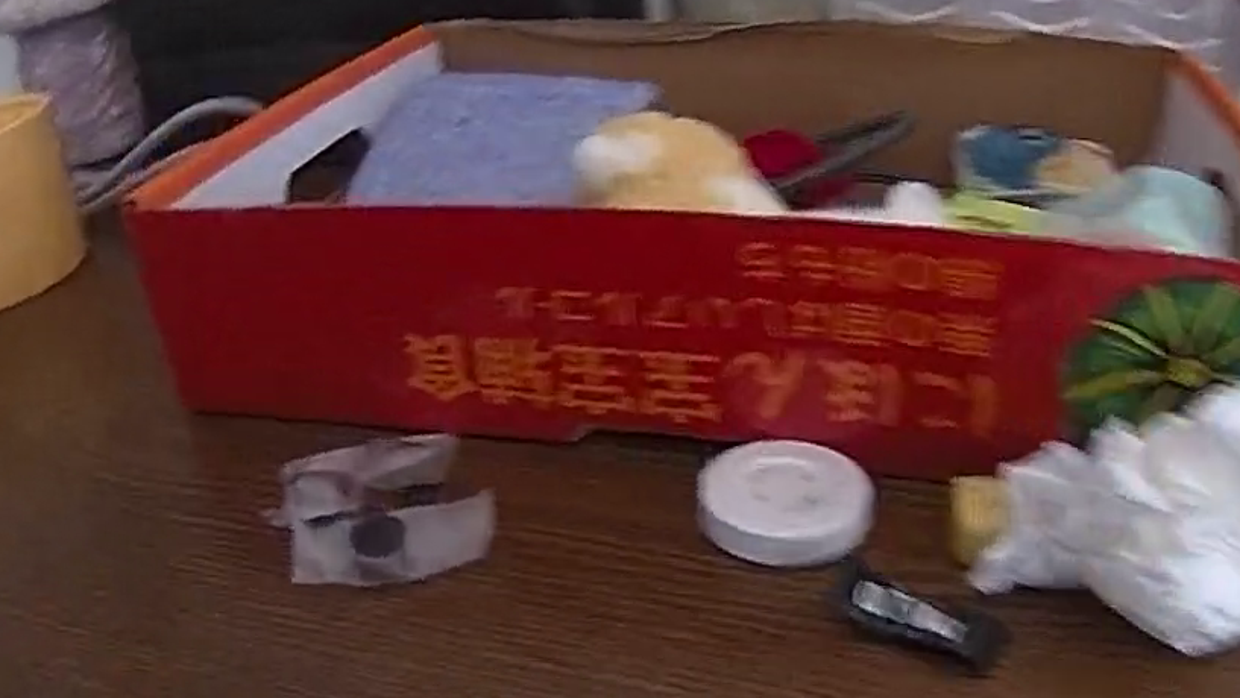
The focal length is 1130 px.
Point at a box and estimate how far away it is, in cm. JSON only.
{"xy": [935, 352], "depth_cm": 25.3}
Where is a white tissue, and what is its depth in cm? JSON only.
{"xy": [1196, 524], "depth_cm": 19.7}
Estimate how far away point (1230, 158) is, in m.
0.305
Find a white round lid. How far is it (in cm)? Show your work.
Location: (783, 503)
Opposite edges: (698, 504), (874, 504)
Span in pixels = 874 − 698 = 176 px
True span ≈ 4.2 cm
Depth = focal length × true span ÷ span in pixels = 1130 × 4.2 ÷ 176 = 27.0 cm
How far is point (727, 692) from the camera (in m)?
0.227
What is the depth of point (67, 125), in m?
0.614
